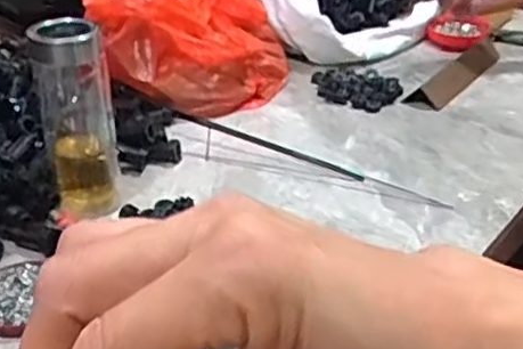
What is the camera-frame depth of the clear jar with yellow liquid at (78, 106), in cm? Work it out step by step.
Edge pixels: (59, 18), (97, 216)
Real size across the view ~ 18.8 cm
Size in pixels = sqrt((97 - 59)**2 + (216 - 18)**2) = 202 px
Focal length ~ 740 px
Depth = focal length * real size / size in pixels = 740 * 18.8 / 202 = 68.9 cm
